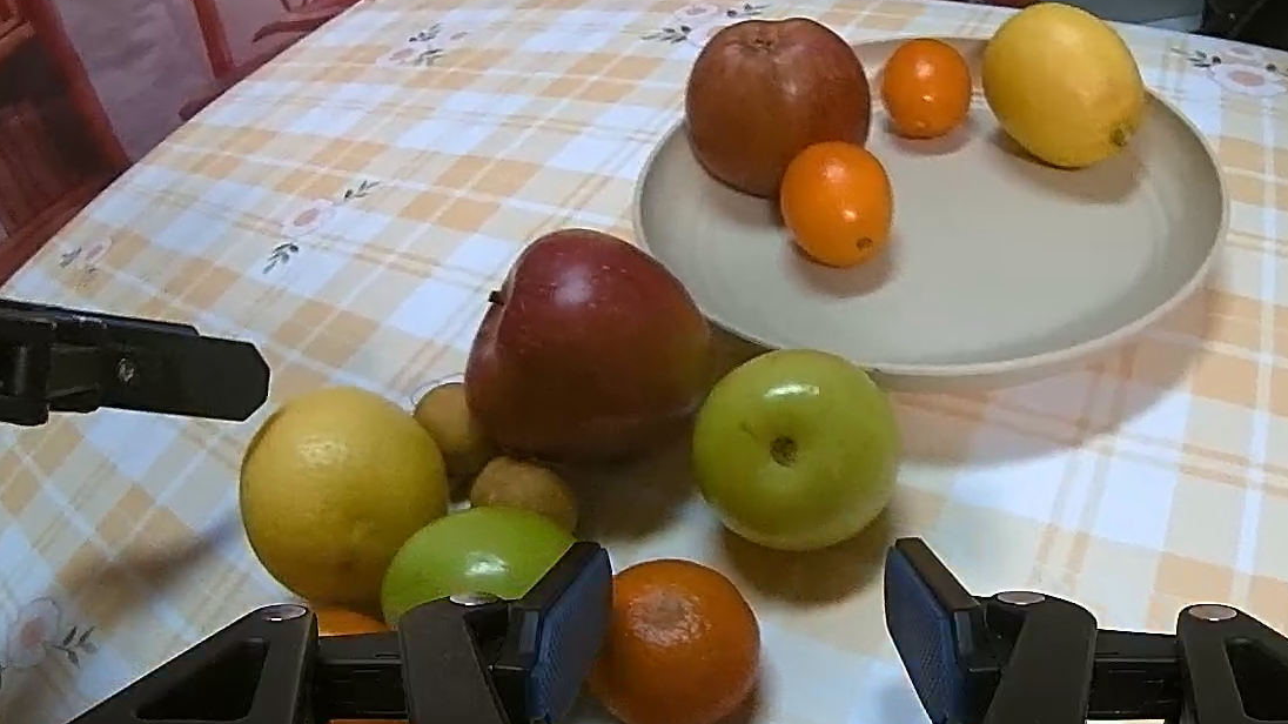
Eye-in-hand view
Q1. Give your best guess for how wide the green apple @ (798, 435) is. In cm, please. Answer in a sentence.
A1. I'd estimate 4.6 centimetres.

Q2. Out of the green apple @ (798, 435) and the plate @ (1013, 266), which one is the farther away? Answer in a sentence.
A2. The plate is further.

